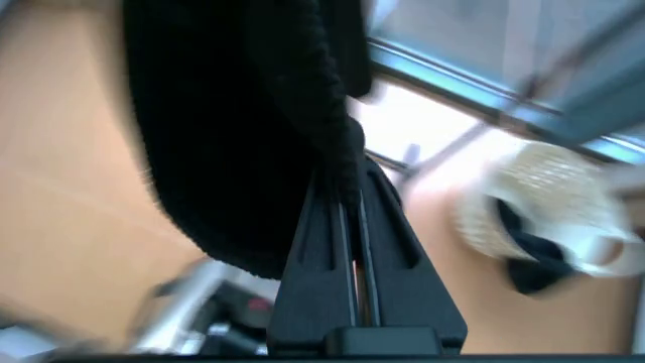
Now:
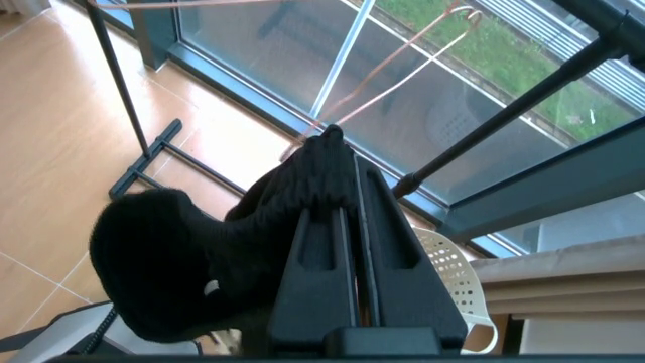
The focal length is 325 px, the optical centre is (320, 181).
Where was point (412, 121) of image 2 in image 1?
[510, 19]
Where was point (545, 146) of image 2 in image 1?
out of view
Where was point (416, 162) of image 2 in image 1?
[515, 70]
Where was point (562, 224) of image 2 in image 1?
out of view
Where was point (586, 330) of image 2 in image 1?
out of view
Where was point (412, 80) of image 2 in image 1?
out of view
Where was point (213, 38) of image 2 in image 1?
out of view
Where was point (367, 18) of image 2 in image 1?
out of view
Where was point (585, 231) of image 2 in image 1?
out of view
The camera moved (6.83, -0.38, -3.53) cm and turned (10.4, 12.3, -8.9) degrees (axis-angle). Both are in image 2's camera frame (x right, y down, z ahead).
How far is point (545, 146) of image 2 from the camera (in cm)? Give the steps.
In image 1: out of view, so can't triangulate
Estimated depth ≈ 103.0 cm
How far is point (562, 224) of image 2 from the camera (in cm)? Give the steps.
In image 1: out of view, so can't triangulate
Estimated depth ≈ 128.0 cm
